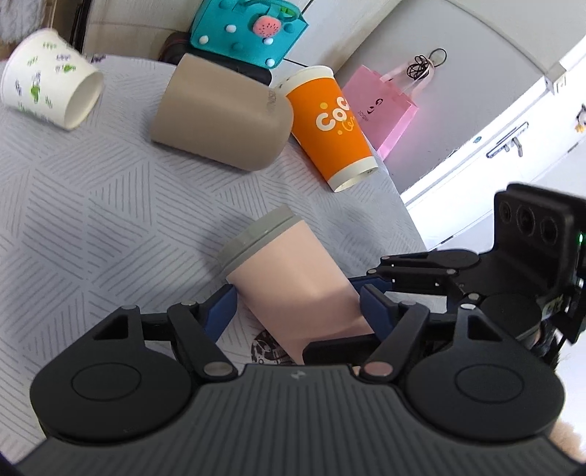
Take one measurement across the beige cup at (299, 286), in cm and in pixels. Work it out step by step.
Physical size ≈ 5.6 cm
Edge pixels: (257, 318), (334, 261)
Size in pixels = sqrt((334 - 257)^2 + (318 - 261)^2) = 96 px
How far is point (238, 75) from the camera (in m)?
0.187
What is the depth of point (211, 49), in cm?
62.9
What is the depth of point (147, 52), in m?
0.672
